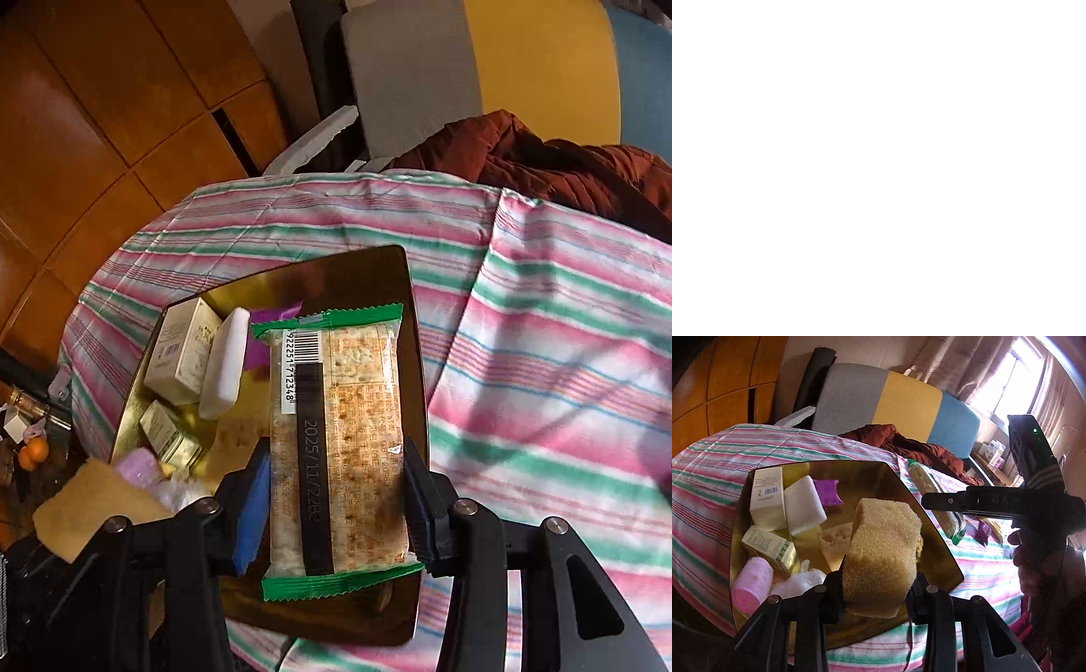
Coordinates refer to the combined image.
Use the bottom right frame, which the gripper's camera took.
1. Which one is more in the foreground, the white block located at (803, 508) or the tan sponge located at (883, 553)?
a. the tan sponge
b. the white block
a.
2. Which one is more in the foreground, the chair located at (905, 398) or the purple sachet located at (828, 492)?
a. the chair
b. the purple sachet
b.
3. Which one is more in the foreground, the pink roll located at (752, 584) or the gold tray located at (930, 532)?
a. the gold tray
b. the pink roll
b.
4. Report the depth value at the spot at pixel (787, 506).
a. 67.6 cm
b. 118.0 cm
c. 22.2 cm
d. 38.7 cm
c.
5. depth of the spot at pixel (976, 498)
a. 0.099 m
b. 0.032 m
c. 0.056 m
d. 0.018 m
a.
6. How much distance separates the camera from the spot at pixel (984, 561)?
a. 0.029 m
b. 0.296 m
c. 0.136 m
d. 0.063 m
b.
